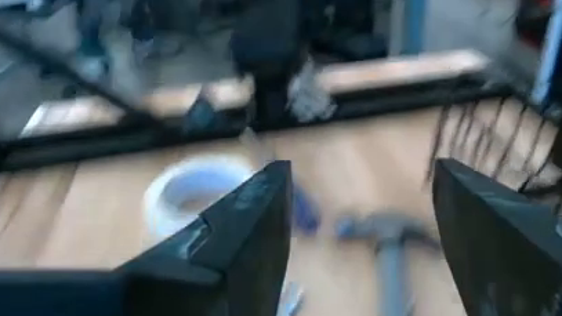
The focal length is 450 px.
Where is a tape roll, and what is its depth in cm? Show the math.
Pixel: (200, 178)
Edges: (145, 220), (231, 156)
Apparent span = sqrt((231 - 145)^2 + (220 - 156)^2) = 107 px
Actual span: about 11.7 cm
Depth = focal length * actual span / apparent span = 450 * 11.7 / 107 = 49.2 cm
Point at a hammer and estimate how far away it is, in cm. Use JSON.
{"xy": [391, 228], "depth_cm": 43.0}
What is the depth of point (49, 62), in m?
0.503
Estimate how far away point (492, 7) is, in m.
3.314
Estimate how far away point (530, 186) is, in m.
0.501
